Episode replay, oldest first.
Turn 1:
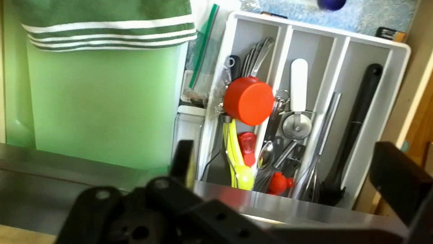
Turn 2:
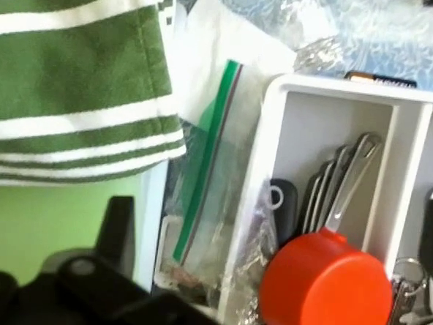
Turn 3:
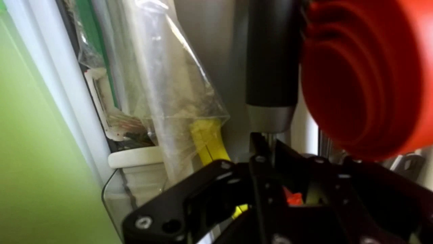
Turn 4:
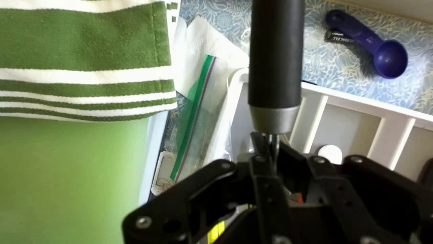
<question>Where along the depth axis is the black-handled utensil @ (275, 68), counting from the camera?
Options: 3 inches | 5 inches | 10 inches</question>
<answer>5 inches</answer>
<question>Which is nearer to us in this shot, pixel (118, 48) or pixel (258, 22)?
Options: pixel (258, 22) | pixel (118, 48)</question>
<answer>pixel (258, 22)</answer>
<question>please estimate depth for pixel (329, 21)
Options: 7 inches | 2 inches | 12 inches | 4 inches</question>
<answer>12 inches</answer>
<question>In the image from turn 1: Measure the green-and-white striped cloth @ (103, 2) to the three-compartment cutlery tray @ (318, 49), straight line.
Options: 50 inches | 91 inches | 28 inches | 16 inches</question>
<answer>16 inches</answer>
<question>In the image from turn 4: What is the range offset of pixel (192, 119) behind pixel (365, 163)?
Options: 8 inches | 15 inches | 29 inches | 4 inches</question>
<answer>8 inches</answer>
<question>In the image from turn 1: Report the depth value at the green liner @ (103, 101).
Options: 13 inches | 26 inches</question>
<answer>26 inches</answer>
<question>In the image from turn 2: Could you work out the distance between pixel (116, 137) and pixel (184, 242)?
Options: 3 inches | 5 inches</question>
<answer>5 inches</answer>
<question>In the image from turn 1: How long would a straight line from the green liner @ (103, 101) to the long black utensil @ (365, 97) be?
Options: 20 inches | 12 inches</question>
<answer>20 inches</answer>
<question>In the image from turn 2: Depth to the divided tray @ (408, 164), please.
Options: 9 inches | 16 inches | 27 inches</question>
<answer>16 inches</answer>
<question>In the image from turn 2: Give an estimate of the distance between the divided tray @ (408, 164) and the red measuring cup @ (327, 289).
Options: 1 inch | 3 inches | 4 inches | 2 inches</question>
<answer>4 inches</answer>
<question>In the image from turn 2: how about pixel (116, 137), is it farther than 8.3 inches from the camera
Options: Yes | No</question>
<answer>Yes</answer>
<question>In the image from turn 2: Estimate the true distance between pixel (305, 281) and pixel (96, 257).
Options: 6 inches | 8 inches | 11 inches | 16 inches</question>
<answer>11 inches</answer>
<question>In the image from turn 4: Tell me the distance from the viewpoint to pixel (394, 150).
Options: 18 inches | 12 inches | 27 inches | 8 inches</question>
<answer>12 inches</answer>
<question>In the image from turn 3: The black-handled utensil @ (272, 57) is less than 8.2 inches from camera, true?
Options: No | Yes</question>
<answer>Yes</answer>
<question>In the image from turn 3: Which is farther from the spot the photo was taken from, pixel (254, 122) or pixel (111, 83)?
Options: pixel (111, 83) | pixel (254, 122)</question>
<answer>pixel (111, 83)</answer>
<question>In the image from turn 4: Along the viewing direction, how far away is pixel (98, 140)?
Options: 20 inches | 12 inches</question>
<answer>12 inches</answer>
